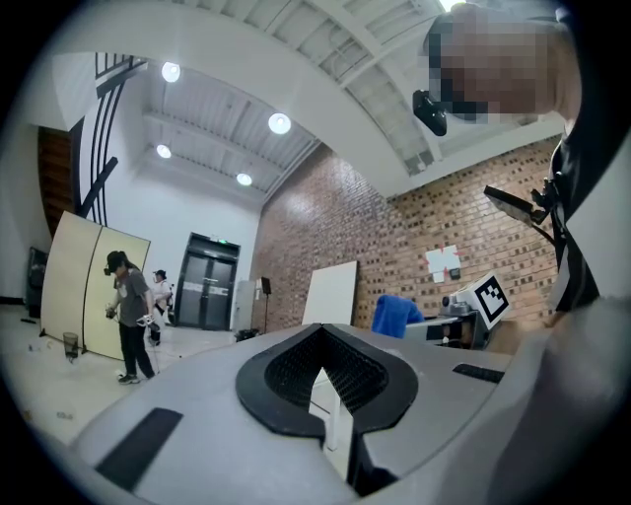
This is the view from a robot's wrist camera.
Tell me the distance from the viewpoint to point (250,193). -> ~6.11 m
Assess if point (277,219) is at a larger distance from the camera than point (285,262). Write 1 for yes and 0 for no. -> 1
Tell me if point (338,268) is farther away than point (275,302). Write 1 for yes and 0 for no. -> 0
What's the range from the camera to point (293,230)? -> ~3.55 m
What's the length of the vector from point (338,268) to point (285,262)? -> ~1.73 m
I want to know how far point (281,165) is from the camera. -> ~5.09 m
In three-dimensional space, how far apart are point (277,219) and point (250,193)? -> ~2.79 m
